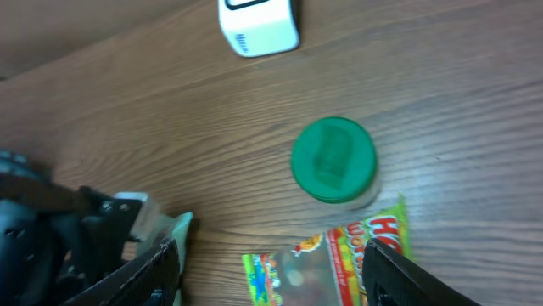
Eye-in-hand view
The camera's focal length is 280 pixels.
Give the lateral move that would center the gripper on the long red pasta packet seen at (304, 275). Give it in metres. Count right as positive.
0.029
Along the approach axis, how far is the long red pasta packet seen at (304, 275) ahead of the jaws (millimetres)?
98
